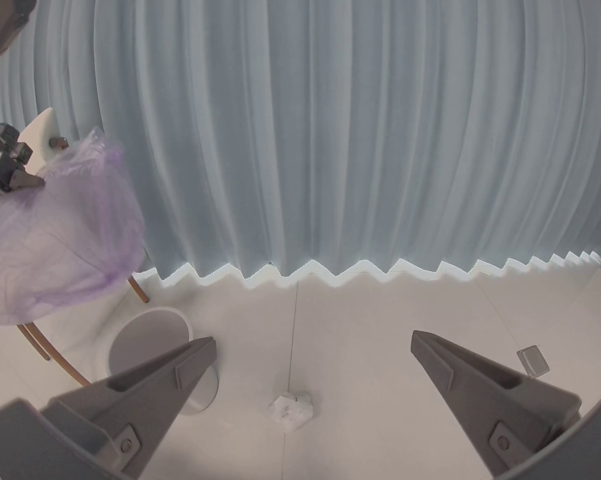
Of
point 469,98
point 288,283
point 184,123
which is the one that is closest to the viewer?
point 469,98

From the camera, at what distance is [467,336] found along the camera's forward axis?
51.7 centimetres

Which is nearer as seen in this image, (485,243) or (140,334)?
(140,334)

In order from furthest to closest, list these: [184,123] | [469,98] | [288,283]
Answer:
[288,283], [184,123], [469,98]

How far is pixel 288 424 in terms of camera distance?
1.372ft

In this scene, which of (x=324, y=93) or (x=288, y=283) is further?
(x=288, y=283)

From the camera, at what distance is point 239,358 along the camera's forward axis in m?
0.588

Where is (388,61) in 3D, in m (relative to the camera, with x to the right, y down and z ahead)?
(0.224, -0.469, 0.429)

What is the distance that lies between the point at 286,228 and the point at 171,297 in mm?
578

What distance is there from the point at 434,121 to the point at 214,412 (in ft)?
3.296

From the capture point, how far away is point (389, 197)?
0.664 meters

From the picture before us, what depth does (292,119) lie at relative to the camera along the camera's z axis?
1.802 feet

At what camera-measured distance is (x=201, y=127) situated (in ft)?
1.914

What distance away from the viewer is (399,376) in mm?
479

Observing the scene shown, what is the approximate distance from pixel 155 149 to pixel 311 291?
721 millimetres

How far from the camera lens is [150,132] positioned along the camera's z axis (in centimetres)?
55.8

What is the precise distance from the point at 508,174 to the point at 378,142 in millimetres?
495

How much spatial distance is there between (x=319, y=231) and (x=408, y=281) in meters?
0.394

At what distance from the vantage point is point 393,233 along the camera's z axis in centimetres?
71.7

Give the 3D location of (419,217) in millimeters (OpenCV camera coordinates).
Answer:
(423, -81, 690)

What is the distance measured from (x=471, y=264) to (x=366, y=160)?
2.129 feet

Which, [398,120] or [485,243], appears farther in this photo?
[485,243]

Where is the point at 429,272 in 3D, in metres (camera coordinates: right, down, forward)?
(0.522, 0.133, 0.772)
